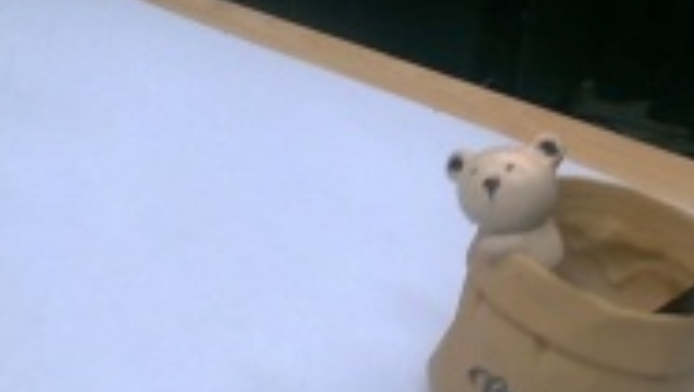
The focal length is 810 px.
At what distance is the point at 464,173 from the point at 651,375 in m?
0.07

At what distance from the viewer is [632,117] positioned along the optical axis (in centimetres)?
214.4

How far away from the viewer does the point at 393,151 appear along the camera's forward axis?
0.46m

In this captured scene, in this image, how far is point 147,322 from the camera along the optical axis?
31.7cm

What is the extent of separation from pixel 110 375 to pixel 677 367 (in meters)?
0.19

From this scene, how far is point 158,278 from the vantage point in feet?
1.12

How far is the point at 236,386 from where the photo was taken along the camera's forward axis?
0.948 feet

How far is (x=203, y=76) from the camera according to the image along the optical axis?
1.773ft

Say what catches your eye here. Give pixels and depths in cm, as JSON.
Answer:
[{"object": "little bear", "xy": [509, 192], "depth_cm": 22.4}]

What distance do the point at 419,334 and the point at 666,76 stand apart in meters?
1.97

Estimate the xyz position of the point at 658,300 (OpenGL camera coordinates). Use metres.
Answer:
(0.100, -0.034, -0.269)

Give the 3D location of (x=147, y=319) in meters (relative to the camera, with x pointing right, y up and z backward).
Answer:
(-0.079, -0.049, -0.318)

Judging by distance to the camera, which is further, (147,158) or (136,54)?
(136,54)

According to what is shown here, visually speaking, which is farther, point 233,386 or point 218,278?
point 218,278

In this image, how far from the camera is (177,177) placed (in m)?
0.42

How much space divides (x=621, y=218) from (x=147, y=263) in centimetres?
19.6

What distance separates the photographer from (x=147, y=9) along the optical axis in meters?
0.66

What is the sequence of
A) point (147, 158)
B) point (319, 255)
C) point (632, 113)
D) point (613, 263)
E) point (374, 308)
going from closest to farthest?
1. point (613, 263)
2. point (374, 308)
3. point (319, 255)
4. point (147, 158)
5. point (632, 113)
